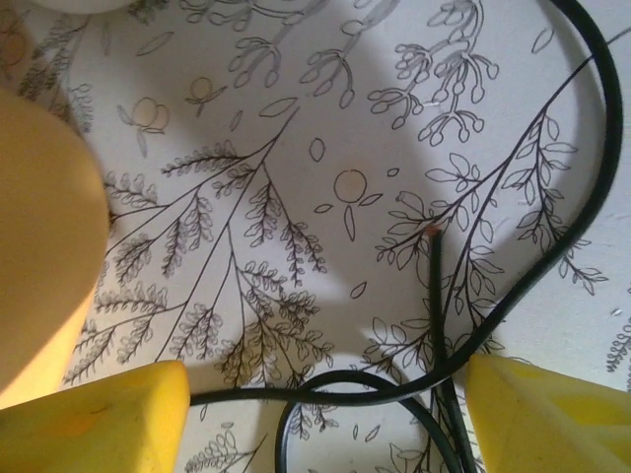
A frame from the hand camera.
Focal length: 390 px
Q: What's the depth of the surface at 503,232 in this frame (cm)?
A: Maybe 9.4 centimeters.
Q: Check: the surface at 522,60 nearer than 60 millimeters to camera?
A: no
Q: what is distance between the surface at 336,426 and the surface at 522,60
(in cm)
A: Approximately 10.5 centimeters.
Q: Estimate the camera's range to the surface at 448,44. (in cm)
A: Roughly 9.8 centimeters from the viewpoint.
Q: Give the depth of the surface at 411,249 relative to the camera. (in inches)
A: Maybe 3.9 inches.
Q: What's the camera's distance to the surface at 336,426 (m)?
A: Roughly 0.102 meters from the viewpoint.
